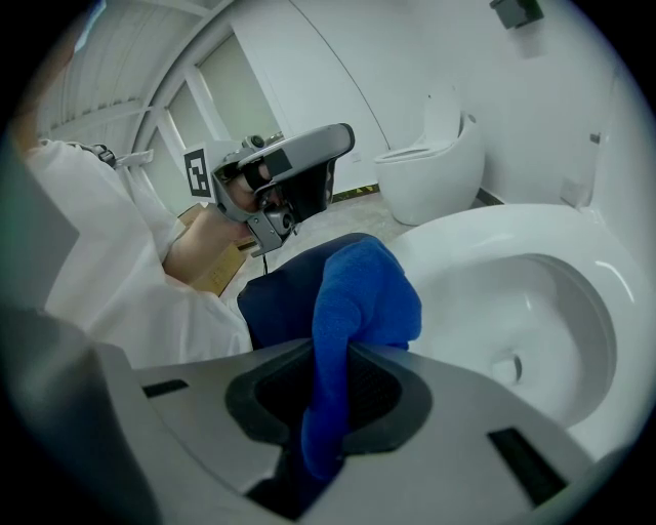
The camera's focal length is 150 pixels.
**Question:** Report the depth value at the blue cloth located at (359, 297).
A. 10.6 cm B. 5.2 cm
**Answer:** A.

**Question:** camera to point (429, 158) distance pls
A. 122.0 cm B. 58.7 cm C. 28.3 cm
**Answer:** B.

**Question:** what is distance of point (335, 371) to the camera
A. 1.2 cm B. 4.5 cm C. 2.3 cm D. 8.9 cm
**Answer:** D.

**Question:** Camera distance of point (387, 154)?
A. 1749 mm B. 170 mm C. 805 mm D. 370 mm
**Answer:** C.

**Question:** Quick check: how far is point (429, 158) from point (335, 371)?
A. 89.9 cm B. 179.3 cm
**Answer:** A.

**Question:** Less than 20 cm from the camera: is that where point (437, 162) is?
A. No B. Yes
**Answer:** A.

